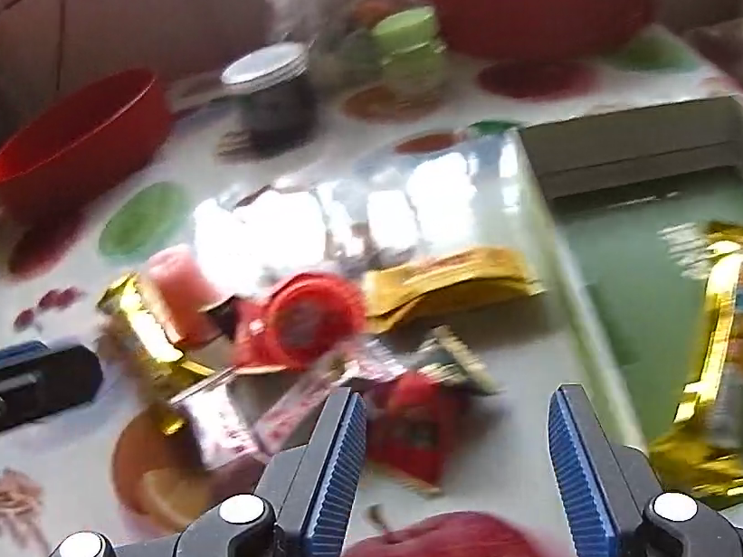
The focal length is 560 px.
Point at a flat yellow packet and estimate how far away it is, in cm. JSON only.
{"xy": [454, 280], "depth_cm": 24.7}
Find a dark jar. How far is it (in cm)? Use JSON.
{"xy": [273, 99], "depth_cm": 41.2}
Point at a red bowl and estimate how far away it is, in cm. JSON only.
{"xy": [83, 154], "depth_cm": 39.9}
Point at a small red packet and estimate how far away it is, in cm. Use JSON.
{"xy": [414, 438], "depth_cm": 20.2}
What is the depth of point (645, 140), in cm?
31.2
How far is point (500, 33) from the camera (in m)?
0.45
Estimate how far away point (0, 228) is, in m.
0.43
